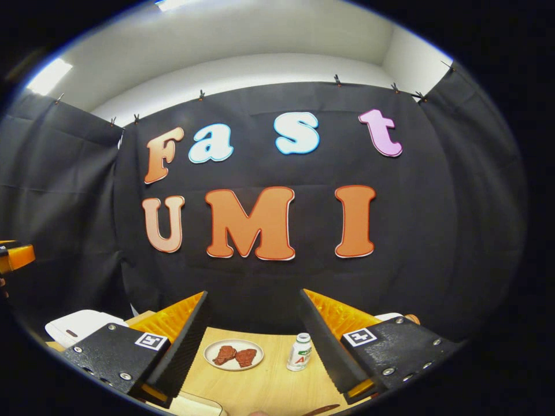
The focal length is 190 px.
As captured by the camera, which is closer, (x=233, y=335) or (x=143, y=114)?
(x=233, y=335)

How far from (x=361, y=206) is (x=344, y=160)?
0.22m

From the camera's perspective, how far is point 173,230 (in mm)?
772

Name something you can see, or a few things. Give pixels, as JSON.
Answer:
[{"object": "small bottle", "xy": [301, 351]}, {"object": "table", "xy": [261, 386]}, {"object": "cooker", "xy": [79, 326]}]

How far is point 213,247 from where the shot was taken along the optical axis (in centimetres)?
73.8

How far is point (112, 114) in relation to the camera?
973 mm

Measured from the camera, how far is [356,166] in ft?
2.31

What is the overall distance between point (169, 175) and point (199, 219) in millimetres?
317

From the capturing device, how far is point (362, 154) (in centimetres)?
70.4

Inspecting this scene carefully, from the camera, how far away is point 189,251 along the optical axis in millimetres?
758

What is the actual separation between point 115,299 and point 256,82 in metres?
1.93

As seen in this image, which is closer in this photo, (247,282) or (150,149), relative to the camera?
(247,282)

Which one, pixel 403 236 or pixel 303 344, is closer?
pixel 303 344

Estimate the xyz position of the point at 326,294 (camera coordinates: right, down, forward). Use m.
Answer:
(0.209, 0.390, 0.661)

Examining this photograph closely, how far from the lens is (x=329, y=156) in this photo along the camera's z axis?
719 millimetres

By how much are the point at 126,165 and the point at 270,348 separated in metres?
1.36

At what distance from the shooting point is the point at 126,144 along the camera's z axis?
88.6 centimetres

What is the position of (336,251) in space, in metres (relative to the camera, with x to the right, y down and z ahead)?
(0.233, 0.185, 0.677)
